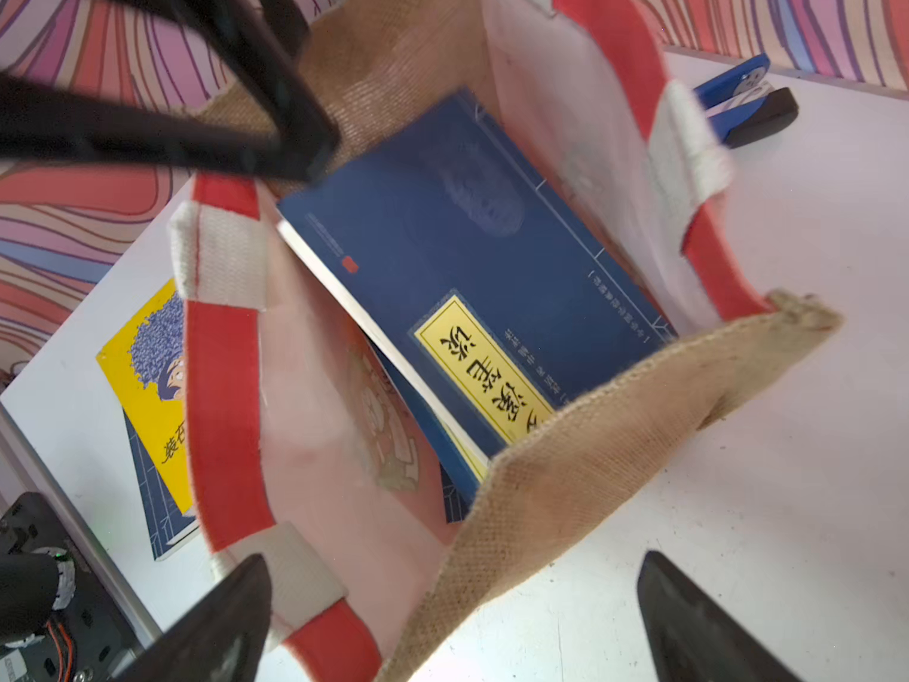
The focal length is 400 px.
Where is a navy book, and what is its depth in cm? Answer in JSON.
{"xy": [466, 268], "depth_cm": 20.8}
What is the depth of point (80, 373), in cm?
45.5
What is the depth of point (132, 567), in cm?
35.9
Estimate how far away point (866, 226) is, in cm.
33.1
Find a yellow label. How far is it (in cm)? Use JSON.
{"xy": [470, 355], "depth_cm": 19.8}
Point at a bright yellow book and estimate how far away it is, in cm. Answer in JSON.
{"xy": [139, 358], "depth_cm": 40.6}
